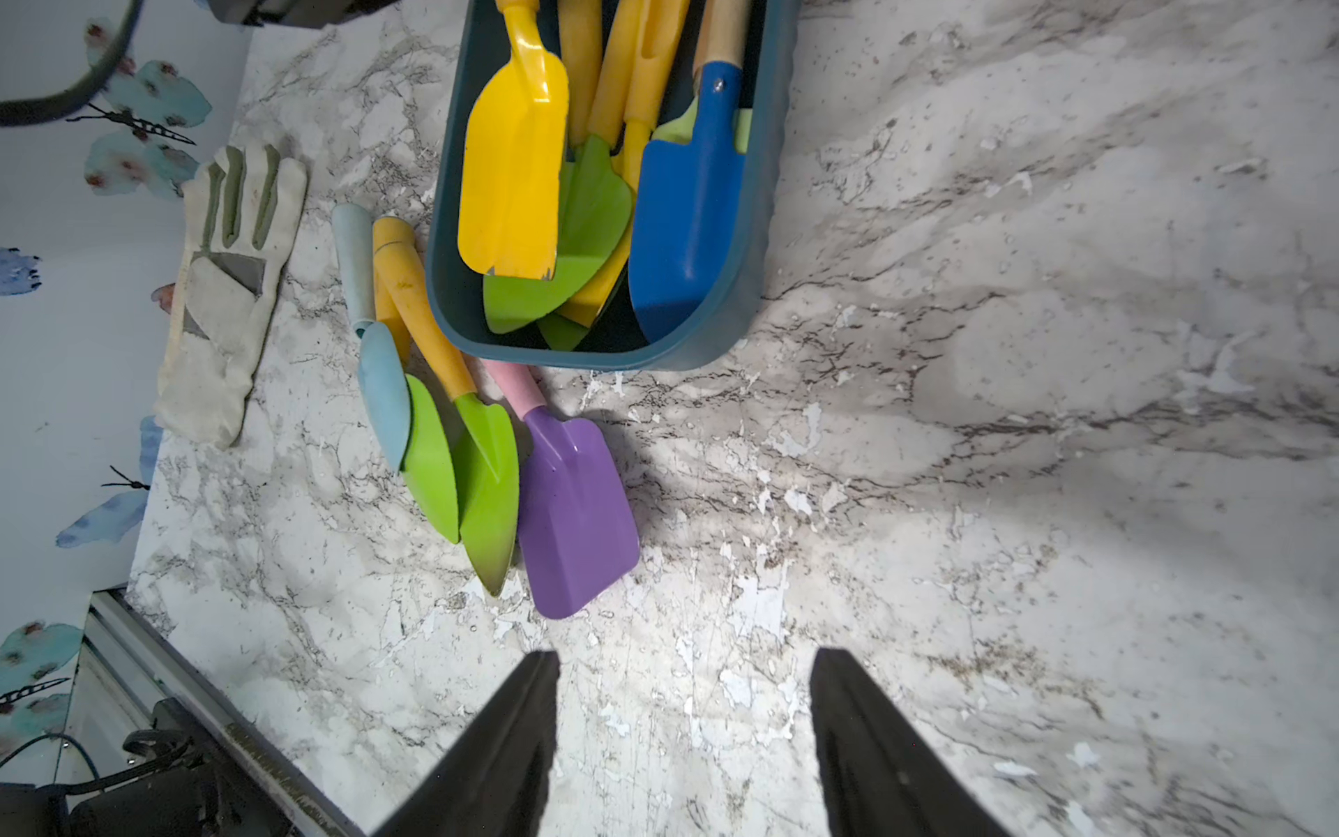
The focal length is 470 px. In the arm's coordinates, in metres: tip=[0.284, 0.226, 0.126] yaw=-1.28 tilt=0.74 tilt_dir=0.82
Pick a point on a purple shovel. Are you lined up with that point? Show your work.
Purple shovel: pixel (577, 506)
Going straight down, the gripper lands at: (791, 585)
Error right in the image ≈ -0.109 m
Error up in the image ≈ 0.030 m
Image right, in the arm's axes = (cos(yaw), sin(yaw)) = (cos(-1.28), sin(-1.28)) = (0.287, -0.958)
Image up, in the arm's axes = (-sin(yaw), cos(yaw)) = (0.958, 0.287)
Move = error right × image right + error up × image up = -0.109 × (0.287, -0.958) + 0.030 × (0.958, 0.287) = (-0.003, 0.113) m
Goal = tip + move = (0.284, 0.226) + (-0.003, 0.113) = (0.281, 0.339) m
Length of the move = √((-0.003)² + 0.113²) = 0.113 m
Lined up (within 0.02 m)? 0.113 ≥ 0.02, so no
